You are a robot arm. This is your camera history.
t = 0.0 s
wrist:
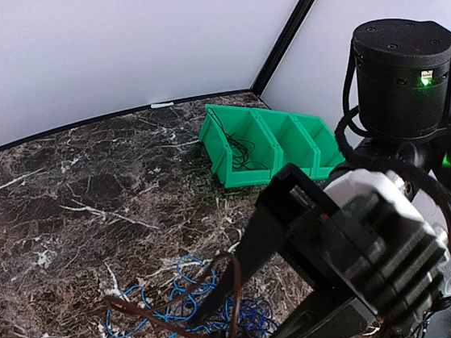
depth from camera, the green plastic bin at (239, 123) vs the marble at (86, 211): farther
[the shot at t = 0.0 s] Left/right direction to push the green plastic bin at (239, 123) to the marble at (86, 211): left.
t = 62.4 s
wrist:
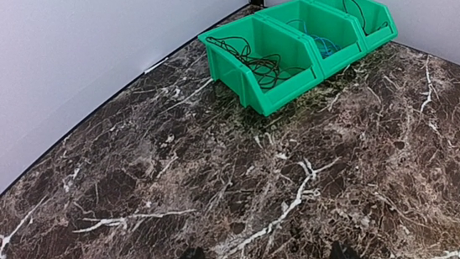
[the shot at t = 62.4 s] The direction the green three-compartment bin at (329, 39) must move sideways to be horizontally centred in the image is left.
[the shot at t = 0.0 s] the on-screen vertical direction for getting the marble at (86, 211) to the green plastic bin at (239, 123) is up
